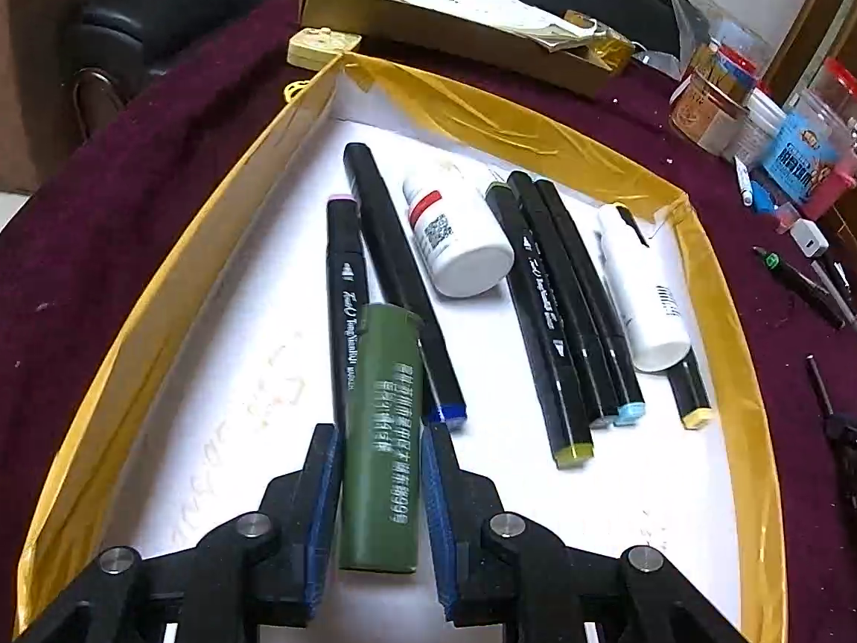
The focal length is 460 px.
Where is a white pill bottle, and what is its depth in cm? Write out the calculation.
Position in the image: (457, 234)
Edge pixels: (417, 245), (490, 211)
Span in the image = sqrt((490 - 417)^2 + (245 - 211)^2) = 81 px
Actual span: about 3.2 cm
Distance = focal length * actual span / span in the image = 460 * 3.2 / 81 = 18.2 cm
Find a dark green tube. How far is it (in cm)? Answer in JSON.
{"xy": [383, 435], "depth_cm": 11.6}
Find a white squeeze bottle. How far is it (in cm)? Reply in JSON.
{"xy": [647, 293], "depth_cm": 18.4}
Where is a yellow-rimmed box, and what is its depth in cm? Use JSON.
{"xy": [144, 308], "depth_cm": 10.5}
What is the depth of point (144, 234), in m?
0.166
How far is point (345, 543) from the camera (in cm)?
10.3
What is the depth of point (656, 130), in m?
0.405
